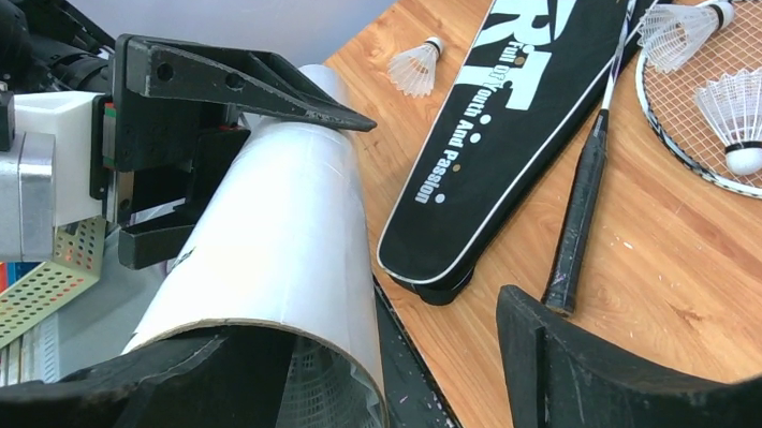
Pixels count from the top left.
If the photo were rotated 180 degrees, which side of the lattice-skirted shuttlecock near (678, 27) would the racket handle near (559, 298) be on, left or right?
Right.
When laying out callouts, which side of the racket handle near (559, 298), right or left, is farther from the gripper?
Right.
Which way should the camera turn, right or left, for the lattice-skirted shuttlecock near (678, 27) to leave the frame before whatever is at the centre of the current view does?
Left.
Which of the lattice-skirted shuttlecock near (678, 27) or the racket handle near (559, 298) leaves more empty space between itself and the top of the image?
The racket handle.
